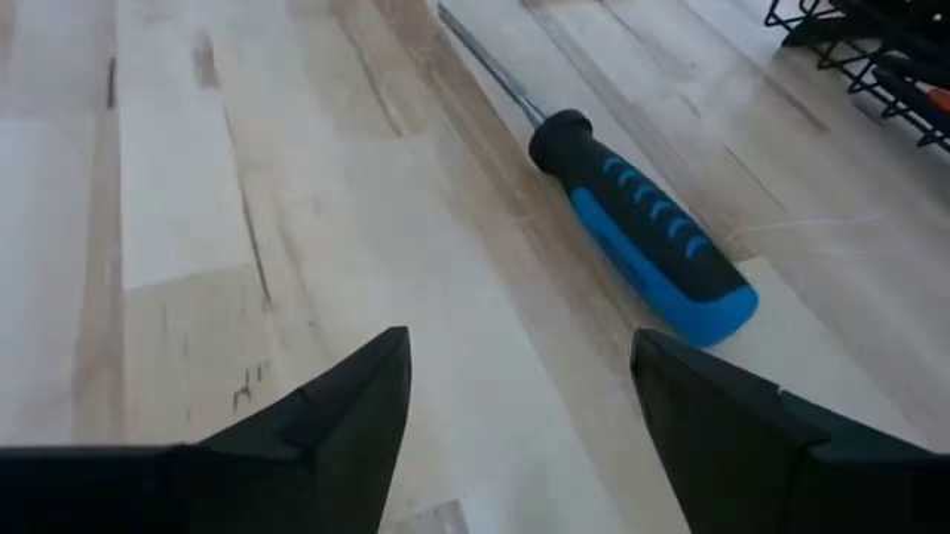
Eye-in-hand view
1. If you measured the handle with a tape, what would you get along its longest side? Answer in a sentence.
That's around 12.3 centimetres.
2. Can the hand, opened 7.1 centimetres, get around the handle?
Yep.
